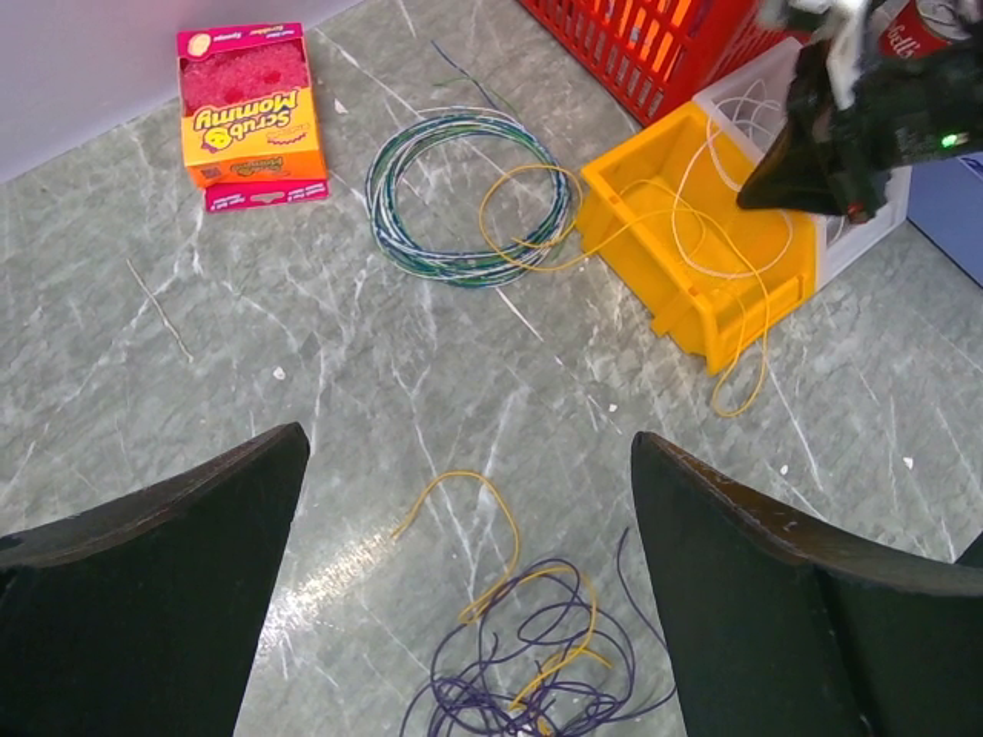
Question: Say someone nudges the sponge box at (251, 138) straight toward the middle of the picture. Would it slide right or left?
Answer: right

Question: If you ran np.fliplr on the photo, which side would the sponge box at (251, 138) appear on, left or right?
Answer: right

